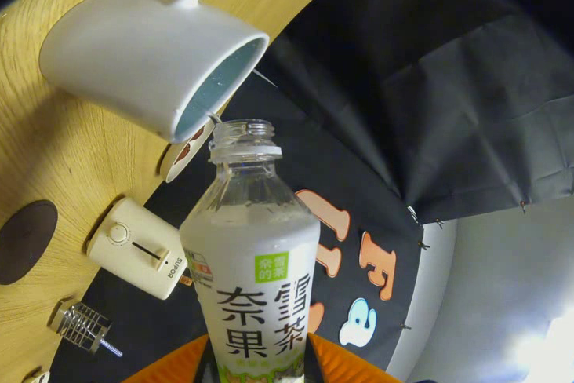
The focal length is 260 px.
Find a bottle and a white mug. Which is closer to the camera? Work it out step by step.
Bottle: pixel (249, 231), depth ≈ 8.2 cm
White mug: pixel (148, 52), depth ≈ 6.0 cm
Comparison: 6.0 < 8.2
Closer: white mug
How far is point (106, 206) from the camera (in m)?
0.302
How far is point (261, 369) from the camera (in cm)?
10.3
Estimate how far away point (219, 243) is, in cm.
8.3
